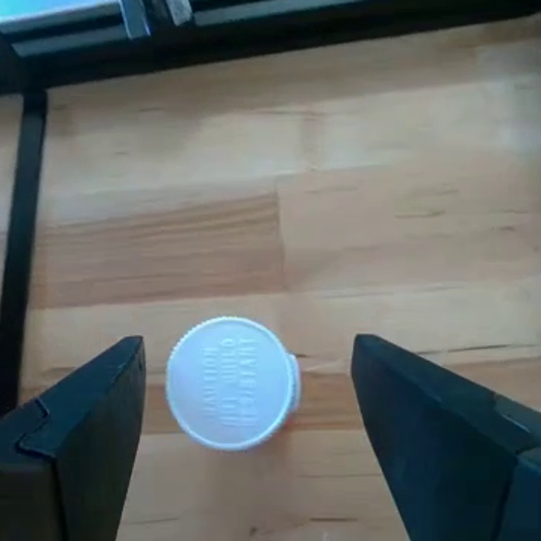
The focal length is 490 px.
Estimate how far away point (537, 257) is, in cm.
15.7
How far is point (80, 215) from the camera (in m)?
0.189
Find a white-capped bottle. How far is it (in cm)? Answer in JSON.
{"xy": [233, 380], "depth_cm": 9.8}
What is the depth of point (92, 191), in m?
0.192
